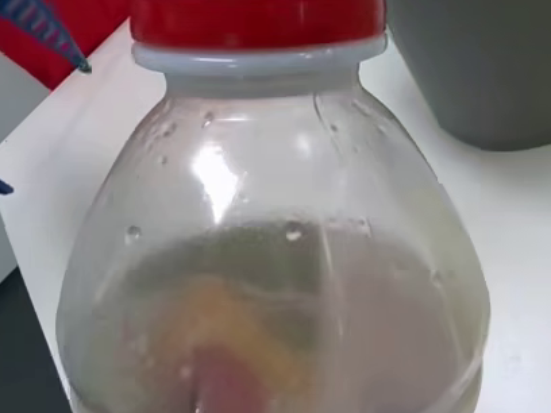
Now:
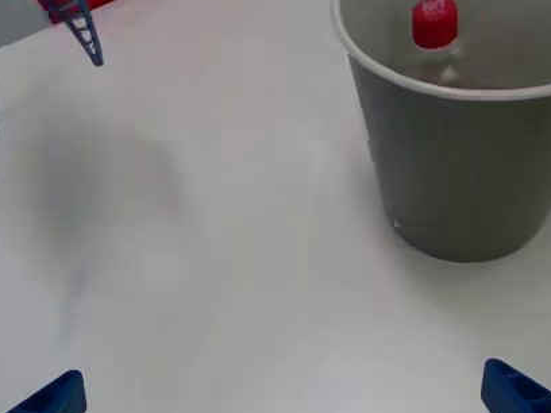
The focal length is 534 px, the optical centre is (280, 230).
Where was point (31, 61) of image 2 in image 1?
[37, 135]
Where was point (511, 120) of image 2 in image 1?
out of view
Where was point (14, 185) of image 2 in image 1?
[57, 252]
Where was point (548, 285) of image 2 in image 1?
out of view
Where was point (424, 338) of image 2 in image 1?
[542, 234]
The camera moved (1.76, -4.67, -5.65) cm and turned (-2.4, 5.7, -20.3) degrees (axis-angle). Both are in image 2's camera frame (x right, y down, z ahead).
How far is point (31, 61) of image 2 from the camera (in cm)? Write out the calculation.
In image 1: (37, 135)
Lens distortion: small
Corrected for the turn = (37, 135) rotated by (2.4, -5.7, 20.3) degrees = (24, 14)
Shift in y = 14 − 61 = -47 px
Pixels from centre = 14 − 230 = -216 px
Depth = (focal length × move down − pixels from centre × move ahead) / shift = (534 × (-4.67) − (-216) × (-5.65)) / (-47) = (-2493.78 − 1220.4) / (-47) = -3714.18 / (-47) = 79.0 cm
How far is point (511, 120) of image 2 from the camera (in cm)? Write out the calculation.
In image 1: out of view, so can't triangulate
Depth by eye ≈ 30.7 cm
